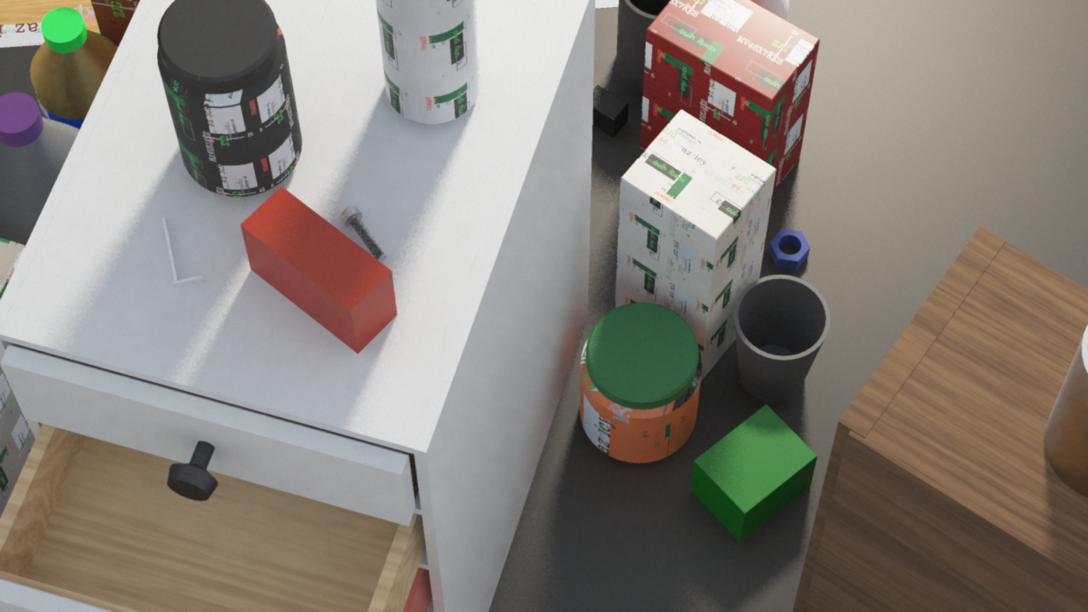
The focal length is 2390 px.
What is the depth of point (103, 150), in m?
1.336
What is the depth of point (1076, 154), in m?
1.816
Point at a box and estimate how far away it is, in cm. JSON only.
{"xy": [730, 76], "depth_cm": 166.2}
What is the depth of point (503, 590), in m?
1.651
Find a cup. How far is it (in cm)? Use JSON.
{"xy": [779, 331], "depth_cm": 172.0}
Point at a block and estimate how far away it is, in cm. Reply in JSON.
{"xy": [753, 472], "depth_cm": 163.7}
